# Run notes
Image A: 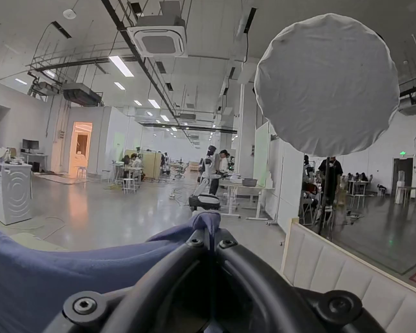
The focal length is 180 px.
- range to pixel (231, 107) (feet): 24.2
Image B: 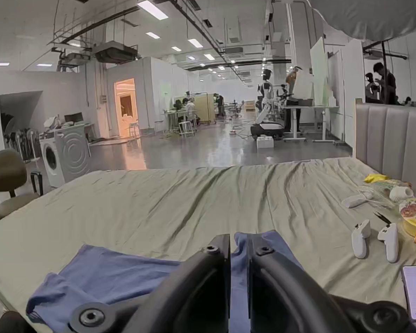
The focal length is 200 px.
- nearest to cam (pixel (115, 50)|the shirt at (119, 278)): shirt at (119, 278)
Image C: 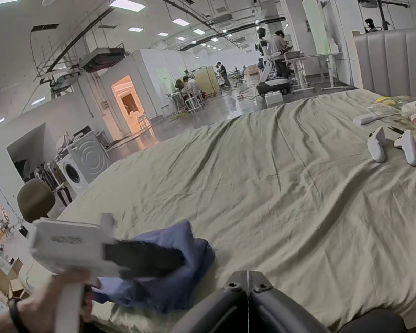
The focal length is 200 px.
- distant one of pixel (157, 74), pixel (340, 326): pixel (157, 74)
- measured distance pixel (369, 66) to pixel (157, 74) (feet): 24.9
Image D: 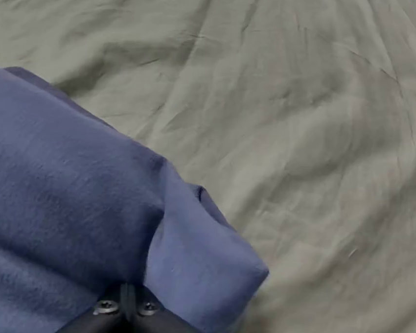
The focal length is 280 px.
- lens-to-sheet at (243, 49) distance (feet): 0.6
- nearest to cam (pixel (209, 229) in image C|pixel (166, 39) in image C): pixel (209, 229) in image C
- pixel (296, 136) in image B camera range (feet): 12.3
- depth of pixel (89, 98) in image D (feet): 0.5
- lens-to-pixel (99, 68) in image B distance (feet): 21.8
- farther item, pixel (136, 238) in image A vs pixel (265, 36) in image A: pixel (265, 36) in image A
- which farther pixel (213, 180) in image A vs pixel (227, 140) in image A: pixel (227, 140) in image A
